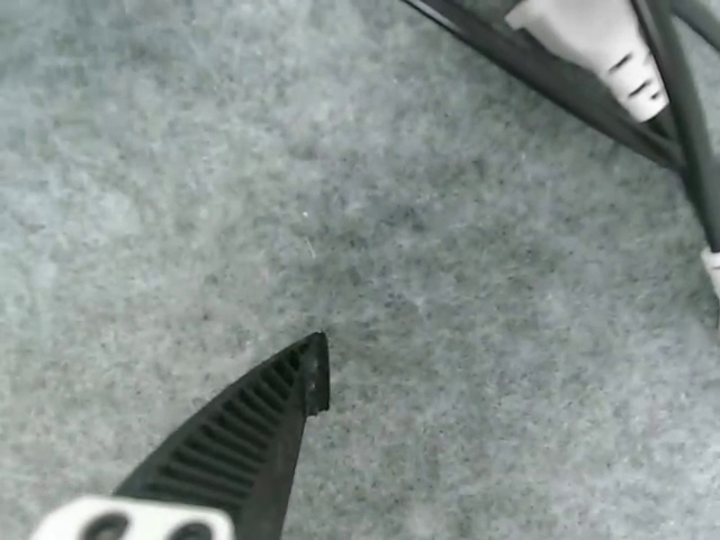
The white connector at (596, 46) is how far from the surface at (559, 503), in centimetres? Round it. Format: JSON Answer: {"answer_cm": 12}
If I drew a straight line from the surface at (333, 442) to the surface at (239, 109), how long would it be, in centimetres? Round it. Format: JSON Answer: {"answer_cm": 8}
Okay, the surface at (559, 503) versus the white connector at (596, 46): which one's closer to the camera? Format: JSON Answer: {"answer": "white connector at (596, 46)"}
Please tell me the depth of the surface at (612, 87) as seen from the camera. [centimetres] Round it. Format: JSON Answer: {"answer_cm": 11}
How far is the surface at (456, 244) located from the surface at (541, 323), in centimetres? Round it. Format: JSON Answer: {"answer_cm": 3}
